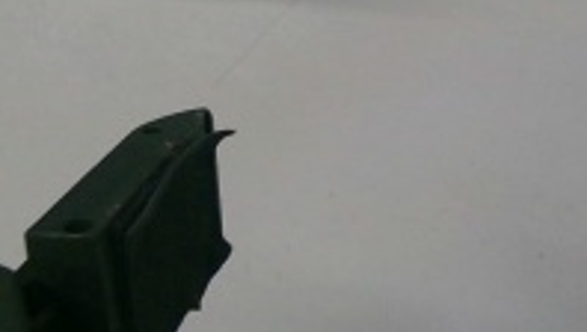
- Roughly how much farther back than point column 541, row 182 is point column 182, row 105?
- approx. 3.1 in
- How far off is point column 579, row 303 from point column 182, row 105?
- approx. 6.7 in
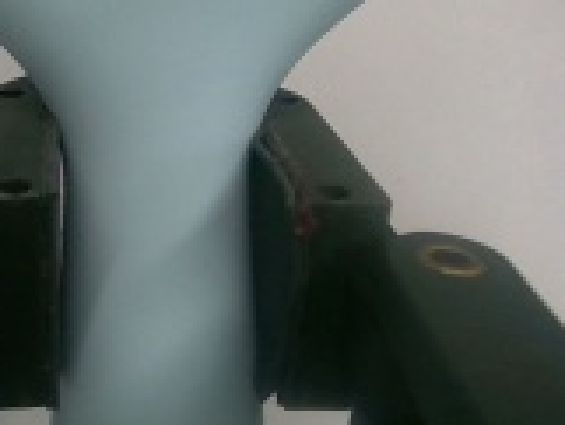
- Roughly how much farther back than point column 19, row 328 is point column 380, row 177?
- approx. 4.7 in
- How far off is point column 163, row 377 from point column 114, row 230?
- approx. 0.7 in
